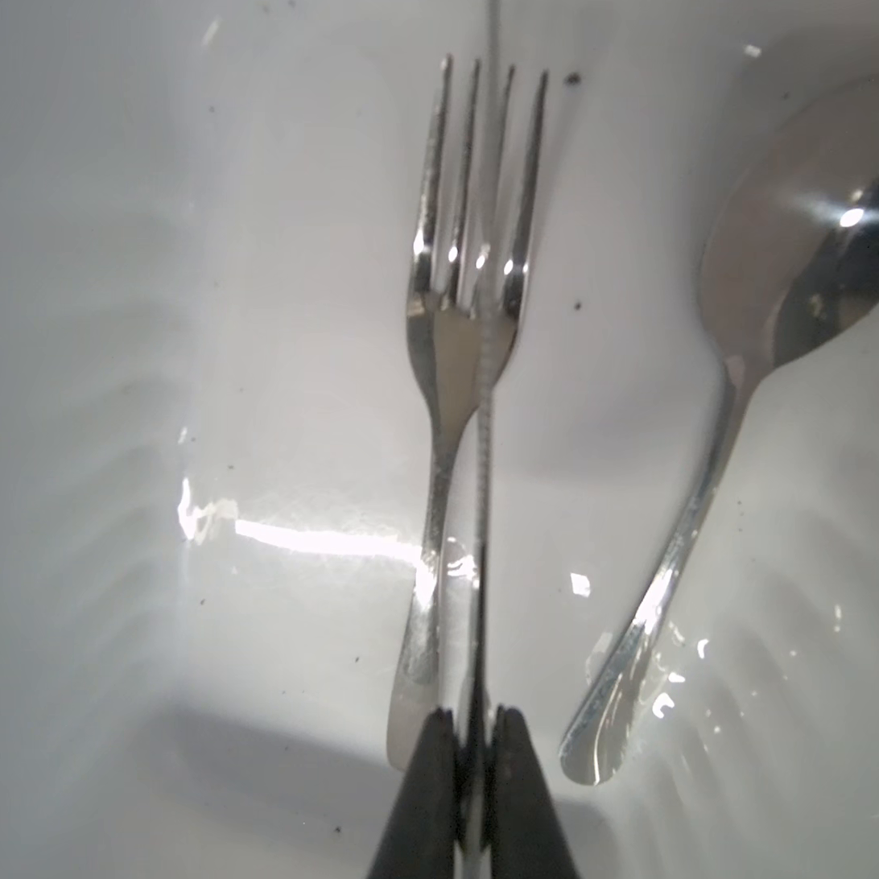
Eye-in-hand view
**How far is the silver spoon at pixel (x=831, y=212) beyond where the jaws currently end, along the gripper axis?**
30 mm

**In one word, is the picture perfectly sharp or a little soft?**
Soft

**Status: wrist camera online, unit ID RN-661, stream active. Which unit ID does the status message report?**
RN-661

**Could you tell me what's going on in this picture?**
A dark two-fingered gripper is holding a long, thin metal utensil seen edge-on. Below it, two shiny metal utensils lie on a glossy white surface with ridged sides and a few dark specks.

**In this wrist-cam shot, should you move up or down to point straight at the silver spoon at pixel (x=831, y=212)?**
Up

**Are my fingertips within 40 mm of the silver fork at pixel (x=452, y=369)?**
No

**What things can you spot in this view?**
A fork, a spoon, a thin knife-like utensil, dark gripper fingers and a white ridged container.

